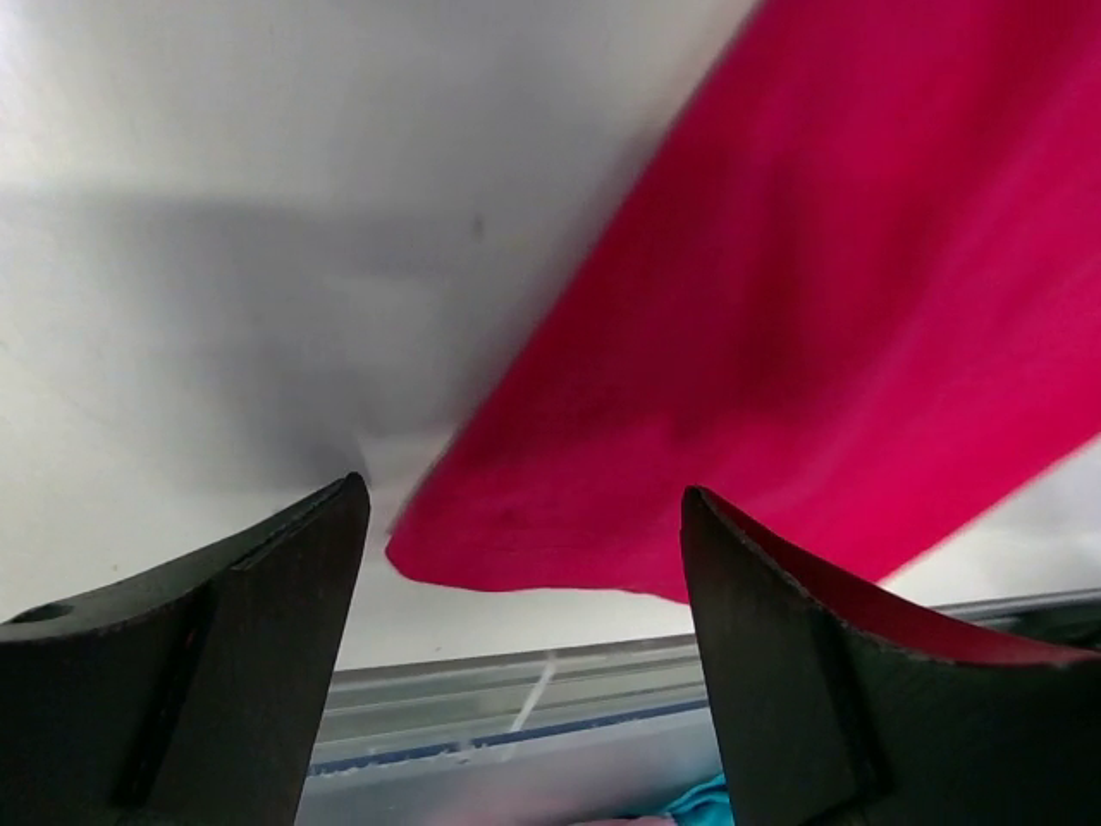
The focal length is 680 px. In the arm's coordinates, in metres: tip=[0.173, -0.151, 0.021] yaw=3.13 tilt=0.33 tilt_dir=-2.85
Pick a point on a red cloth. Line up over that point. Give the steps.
Red cloth: at (831, 319)
Where the gripper would land: (509, 465)
Offset right in the picture ≈ 0.074 m
Offset up in the picture ≈ 0.029 m
Picture right, in the arm's axes = (cos(yaw), sin(yaw)) = (cos(3.13), sin(3.13)) = (-1.000, 0.012)
Picture up, in the arm's axes = (-sin(yaw), cos(yaw)) = (-0.012, -1.000)
Move = offset right × picture right + offset up × picture up = 0.074 × (-1.000, 0.012) + 0.029 × (-0.012, -1.000) = (-0.074, -0.028) m
Goal = tip + move = (0.173, -0.151) + (-0.074, -0.028) = (0.099, -0.179) m
Length of the move = √((-0.074)² + (-0.028)²) = 0.079 m
Lined up before moving (within 0.02 m)? 0.079 ≥ 0.02, so no
